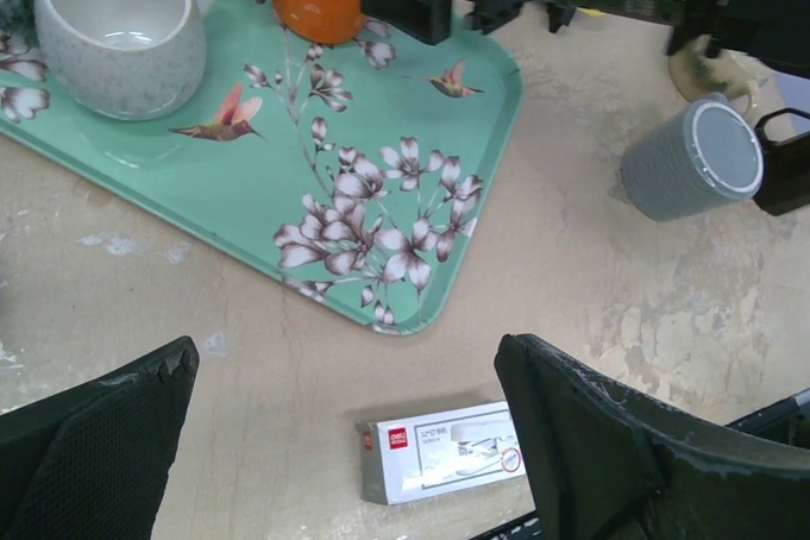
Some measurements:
Which half, bottom or top, does the white mug @ <117, 16> occupy after the frame is given a three-quarter turn anticlockwise?
a. top
b. bottom
a
If I drag the grey ribbed cup @ <691, 165> straight away from the white mug @ <117, 16>, which way does it move in the image, right or left?
a. left
b. right
b
If someone wants to set a spoon beside the grey ribbed cup @ <691, 165> on the same side as the gripper, which side, left or right, in the camera's view should they use?
a. right
b. left
b
